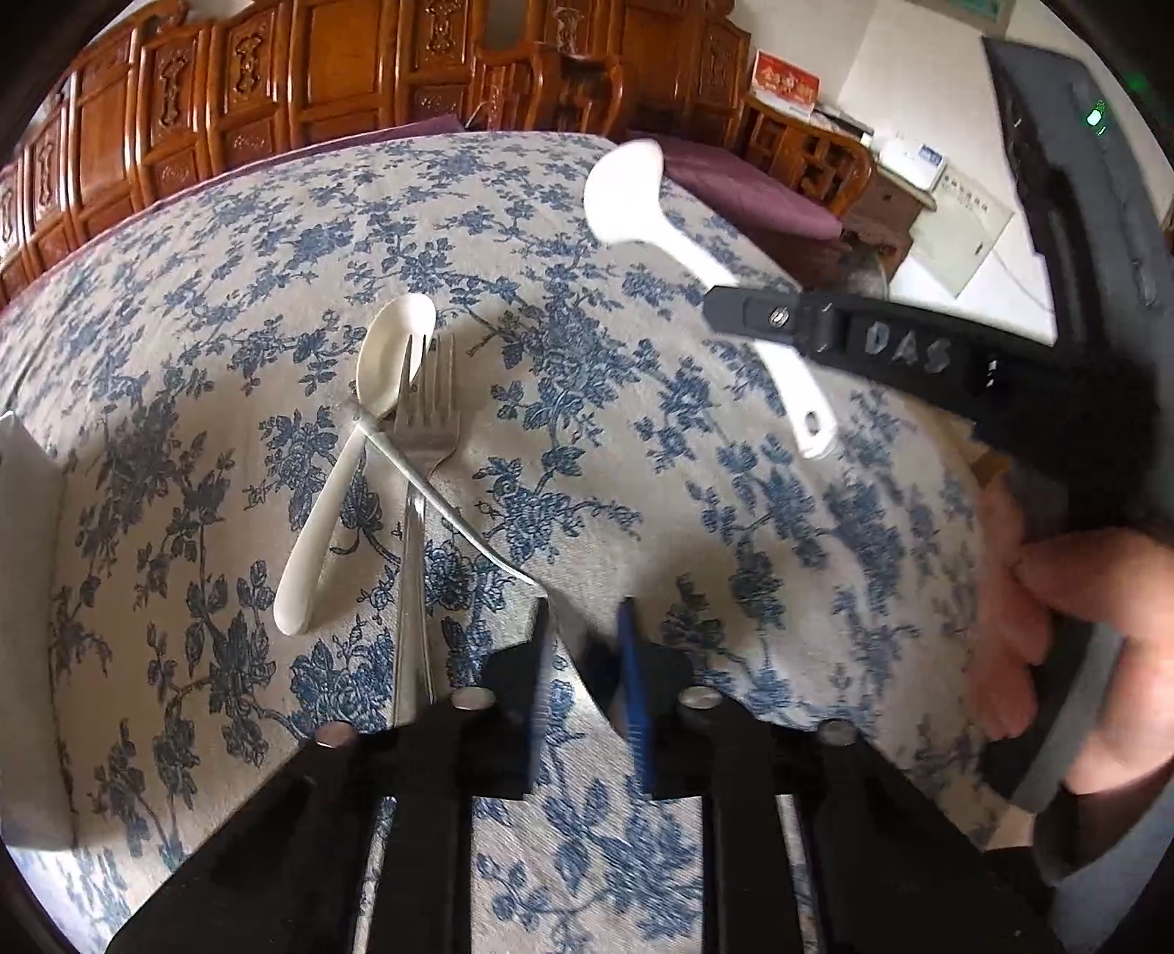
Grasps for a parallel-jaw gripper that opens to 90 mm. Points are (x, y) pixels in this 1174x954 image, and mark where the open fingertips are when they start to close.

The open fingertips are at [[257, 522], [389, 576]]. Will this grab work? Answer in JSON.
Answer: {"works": true}

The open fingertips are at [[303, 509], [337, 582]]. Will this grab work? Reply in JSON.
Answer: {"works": false, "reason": "slips"}

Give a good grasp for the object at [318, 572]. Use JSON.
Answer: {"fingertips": [[283, 531], [357, 558]]}

